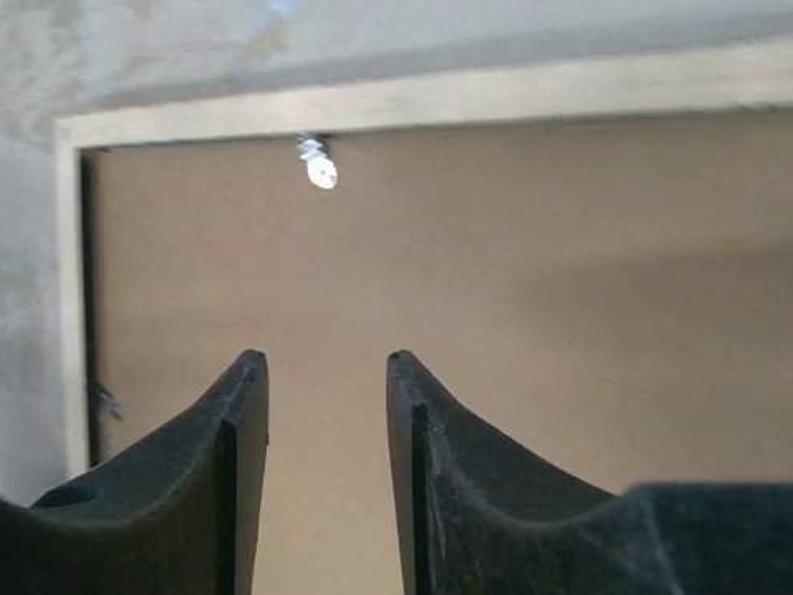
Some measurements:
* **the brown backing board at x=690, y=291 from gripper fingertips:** 10.1 centimetres
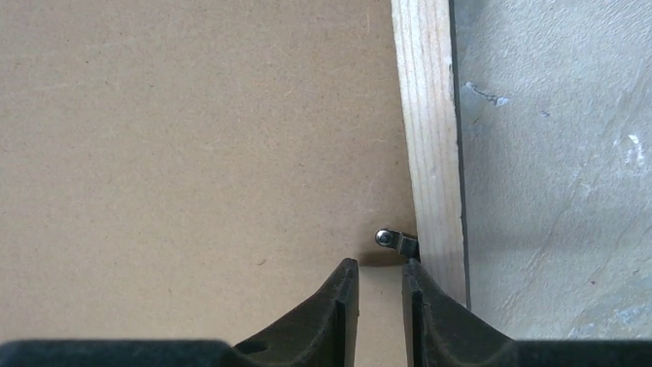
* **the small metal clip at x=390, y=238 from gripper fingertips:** 1.2 centimetres
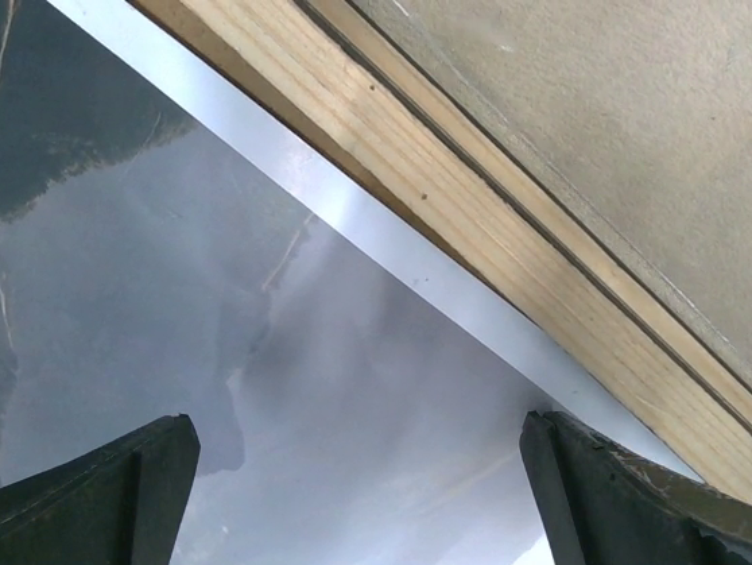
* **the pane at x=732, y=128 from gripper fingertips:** 10.6 centimetres
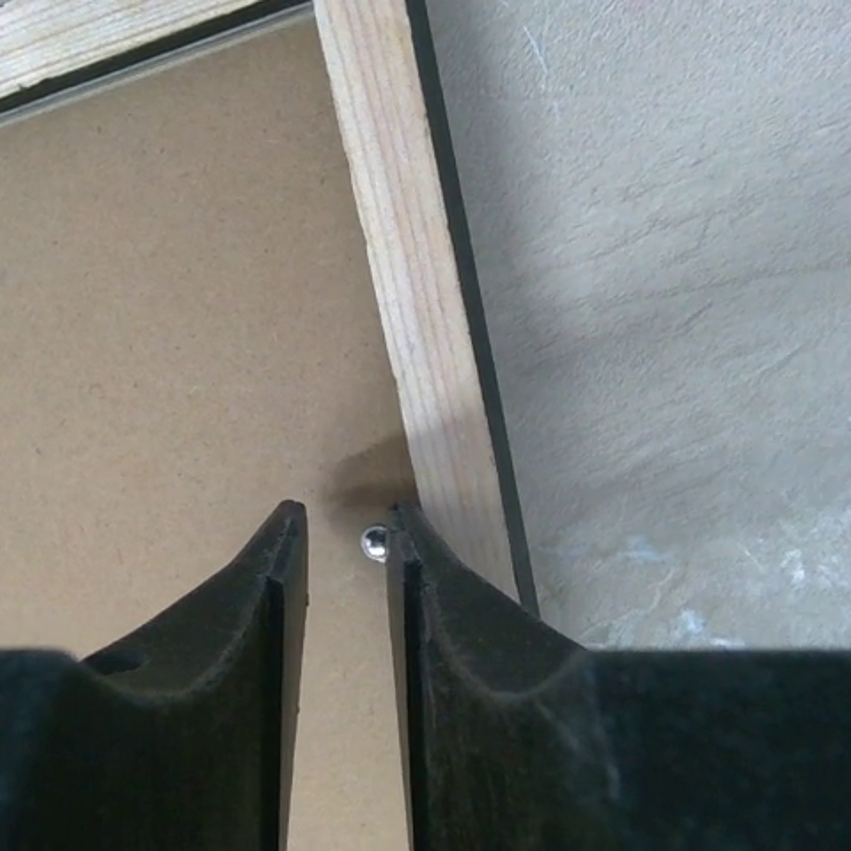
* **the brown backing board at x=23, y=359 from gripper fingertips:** 8.4 centimetres
